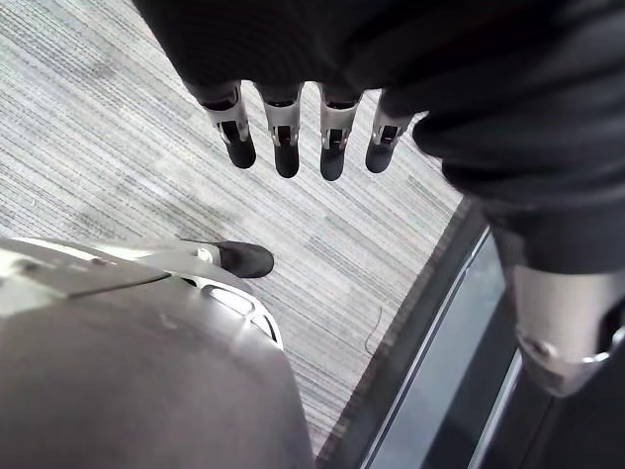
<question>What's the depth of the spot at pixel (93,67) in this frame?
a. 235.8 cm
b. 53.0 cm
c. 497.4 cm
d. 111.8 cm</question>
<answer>b.</answer>
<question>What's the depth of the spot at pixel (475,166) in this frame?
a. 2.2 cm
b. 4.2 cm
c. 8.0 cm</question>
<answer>c.</answer>
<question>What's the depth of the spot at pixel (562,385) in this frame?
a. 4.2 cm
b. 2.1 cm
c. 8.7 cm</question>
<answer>c.</answer>
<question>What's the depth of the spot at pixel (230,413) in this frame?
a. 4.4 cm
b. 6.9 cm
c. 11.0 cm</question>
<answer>c.</answer>
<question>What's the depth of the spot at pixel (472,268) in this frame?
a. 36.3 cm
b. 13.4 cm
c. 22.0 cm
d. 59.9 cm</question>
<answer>d.</answer>
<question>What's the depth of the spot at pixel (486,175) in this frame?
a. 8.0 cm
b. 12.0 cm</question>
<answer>a.</answer>
